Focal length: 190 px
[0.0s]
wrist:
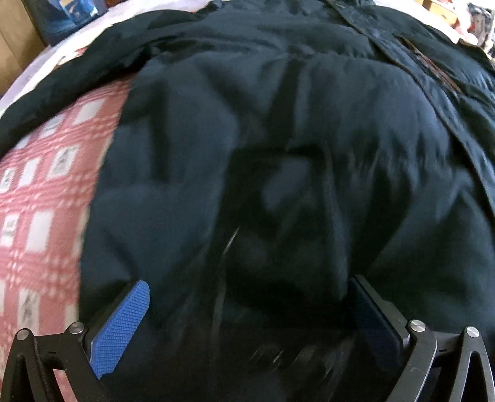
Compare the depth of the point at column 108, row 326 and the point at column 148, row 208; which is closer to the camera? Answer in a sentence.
When the point at column 108, row 326 and the point at column 148, row 208 are compared by distance to the camera, the closer is the point at column 108, row 326.
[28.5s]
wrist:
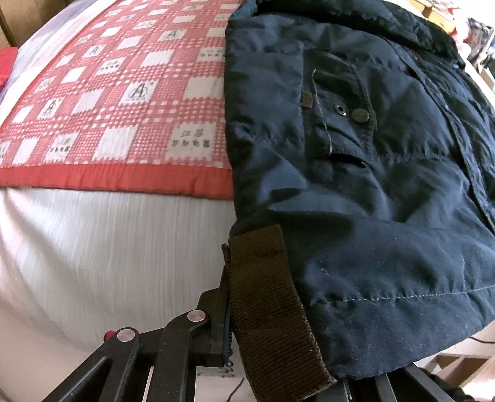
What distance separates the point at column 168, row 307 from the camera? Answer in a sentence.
The point at column 168, row 307 is at a depth of 11.7 cm.
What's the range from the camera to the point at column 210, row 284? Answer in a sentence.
By my estimate, the point at column 210, row 284 is 12.5 cm from the camera.
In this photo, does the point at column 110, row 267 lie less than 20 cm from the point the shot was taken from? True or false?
true
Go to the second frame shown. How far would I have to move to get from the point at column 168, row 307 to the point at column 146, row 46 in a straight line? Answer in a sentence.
The actual distance between the point at column 168, row 307 and the point at column 146, row 46 is close to 35.0 cm.
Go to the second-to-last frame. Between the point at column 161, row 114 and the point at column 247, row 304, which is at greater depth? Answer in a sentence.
When the point at column 161, row 114 and the point at column 247, row 304 are compared by camera distance, the farther is the point at column 161, row 114.
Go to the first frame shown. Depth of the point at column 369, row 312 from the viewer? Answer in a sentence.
The point at column 369, row 312 is at a depth of 6.7 cm.
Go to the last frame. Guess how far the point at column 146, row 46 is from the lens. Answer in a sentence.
In camera coordinates, the point at column 146, row 46 has a depth of 21.2 cm.
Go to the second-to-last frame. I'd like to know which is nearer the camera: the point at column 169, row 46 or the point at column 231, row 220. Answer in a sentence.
Of the point at column 169, row 46 and the point at column 231, row 220, the shallower in depth is the point at column 231, row 220.
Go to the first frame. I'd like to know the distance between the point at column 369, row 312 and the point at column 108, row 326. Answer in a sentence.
The distance from the point at column 369, row 312 to the point at column 108, row 326 is 11.2 cm.
